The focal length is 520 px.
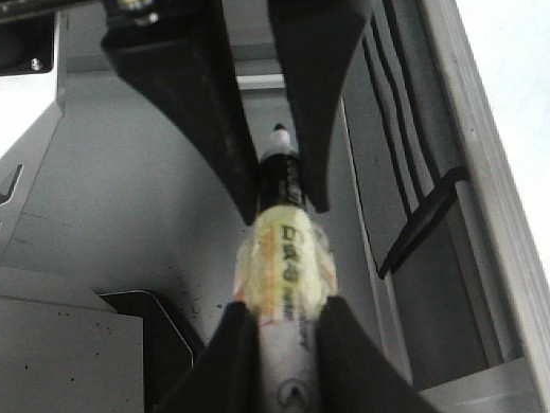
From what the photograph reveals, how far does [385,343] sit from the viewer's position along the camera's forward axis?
2.211 ft

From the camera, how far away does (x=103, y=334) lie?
0.732m

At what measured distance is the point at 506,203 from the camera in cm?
27.5

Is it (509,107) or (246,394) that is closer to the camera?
(246,394)

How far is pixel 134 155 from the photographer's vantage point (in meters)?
1.237

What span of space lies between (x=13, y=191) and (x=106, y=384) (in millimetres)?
350

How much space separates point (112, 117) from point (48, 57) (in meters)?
0.878

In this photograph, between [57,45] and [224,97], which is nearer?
[224,97]

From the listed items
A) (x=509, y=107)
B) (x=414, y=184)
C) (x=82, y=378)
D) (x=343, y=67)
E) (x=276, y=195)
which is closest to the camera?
(x=343, y=67)

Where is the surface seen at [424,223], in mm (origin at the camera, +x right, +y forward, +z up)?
(147, 508, -17)

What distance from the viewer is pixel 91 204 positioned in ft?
3.879

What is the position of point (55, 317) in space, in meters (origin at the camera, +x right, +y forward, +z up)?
(-0.263, 0.632, -0.132)

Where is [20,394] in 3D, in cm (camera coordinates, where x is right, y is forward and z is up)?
(-26.0, 54.3, -19.3)

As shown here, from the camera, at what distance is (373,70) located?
0.586 metres

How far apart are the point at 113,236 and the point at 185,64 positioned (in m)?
1.096

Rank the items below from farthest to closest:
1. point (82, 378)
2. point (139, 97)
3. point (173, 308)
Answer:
point (139, 97), point (173, 308), point (82, 378)

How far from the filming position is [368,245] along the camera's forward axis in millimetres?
701

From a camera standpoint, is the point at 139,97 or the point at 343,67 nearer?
the point at 343,67

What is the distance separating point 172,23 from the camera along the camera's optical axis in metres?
0.108

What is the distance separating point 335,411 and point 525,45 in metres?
0.270

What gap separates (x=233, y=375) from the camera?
83 mm

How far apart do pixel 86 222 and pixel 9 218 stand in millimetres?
691

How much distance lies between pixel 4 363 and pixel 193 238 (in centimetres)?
63.5
